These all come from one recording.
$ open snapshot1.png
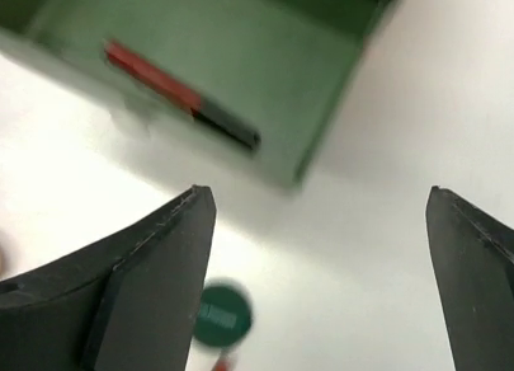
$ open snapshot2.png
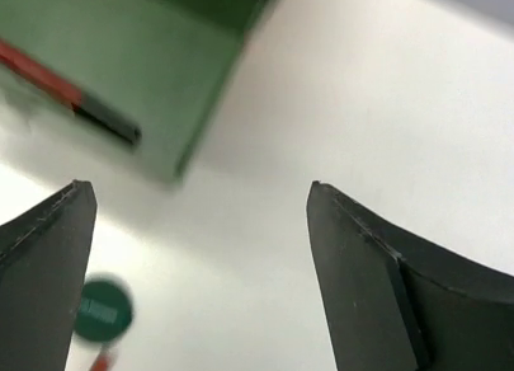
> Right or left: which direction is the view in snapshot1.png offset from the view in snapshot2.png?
Left
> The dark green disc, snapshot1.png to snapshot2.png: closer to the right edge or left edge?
Left edge
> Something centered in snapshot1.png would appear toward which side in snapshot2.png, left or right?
Left
